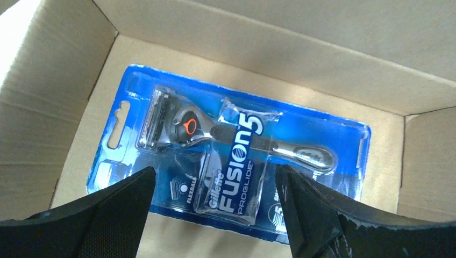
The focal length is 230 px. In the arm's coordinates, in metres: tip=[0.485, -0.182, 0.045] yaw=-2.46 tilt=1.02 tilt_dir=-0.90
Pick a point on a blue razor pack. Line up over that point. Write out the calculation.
Blue razor pack: at (214, 134)
Going straight down, the gripper lands at: (219, 169)
Error right in the image ≈ -0.004 m
Error up in the image ≈ 0.024 m
Image right, in the arm's axes = (cos(yaw), sin(yaw)) = (cos(-2.46), sin(-2.46)) = (-0.777, -0.630)
Image up, in the arm's axes = (-sin(yaw), cos(yaw)) = (0.630, -0.777)
Move = error right * image right + error up * image up = -0.004 * (-0.777, -0.630) + 0.024 * (0.630, -0.777) = (0.018, -0.016) m
Goal = tip + move = (0.485, -0.182) + (0.018, -0.016) = (0.503, -0.198) m
Distance to move = sqrt(0.018^2 + (-0.016)^2) = 0.024 m
Lined up before moving (within 0.02 m)? 0.024 >= 0.02, so no
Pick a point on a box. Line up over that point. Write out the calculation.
Box: at (350, 59)
Going straight down, the gripper lands at: (219, 169)
Error right in the image ≈ 0.078 m
Error up in the image ≈ 0.064 m
Image right, in the arm's axes = (cos(yaw), sin(yaw)) = (cos(-2.46), sin(-2.46)) = (-0.777, -0.630)
Image up, in the arm's axes = (-sin(yaw), cos(yaw)) = (0.630, -0.777)
Move = error right * image right + error up * image up = 0.078 * (-0.777, -0.630) + 0.064 * (0.630, -0.777) = (-0.020, -0.099) m
Goal = tip + move = (0.485, -0.182) + (-0.020, -0.099) = (0.465, -0.281) m
Distance to move = sqrt((-0.020)^2 + (-0.099)^2) = 0.101 m
Lined up before moving (within 0.02 m)? 0.101 >= 0.02, so no
